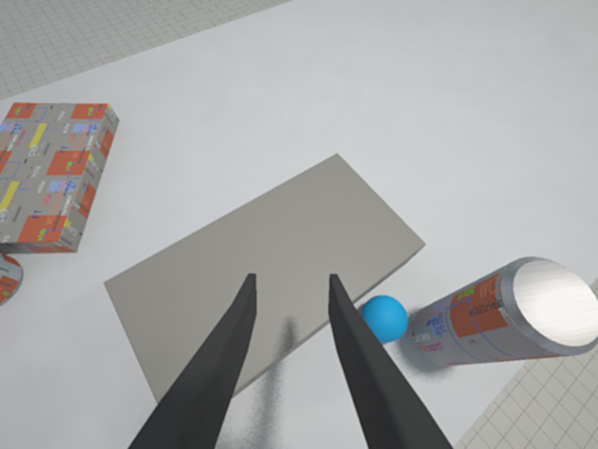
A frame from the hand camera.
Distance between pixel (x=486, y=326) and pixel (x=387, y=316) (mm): 79
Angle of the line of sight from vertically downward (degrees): 28
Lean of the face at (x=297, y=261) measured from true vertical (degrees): 90
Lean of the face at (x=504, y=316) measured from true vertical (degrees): 1
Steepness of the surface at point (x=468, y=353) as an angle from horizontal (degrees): 90
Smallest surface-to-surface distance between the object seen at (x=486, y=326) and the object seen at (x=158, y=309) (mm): 40
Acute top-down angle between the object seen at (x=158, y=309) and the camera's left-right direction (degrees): 36
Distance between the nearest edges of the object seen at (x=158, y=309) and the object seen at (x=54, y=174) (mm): 79
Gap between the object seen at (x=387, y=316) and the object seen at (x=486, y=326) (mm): 11
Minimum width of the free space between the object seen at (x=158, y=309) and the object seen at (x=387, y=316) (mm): 6
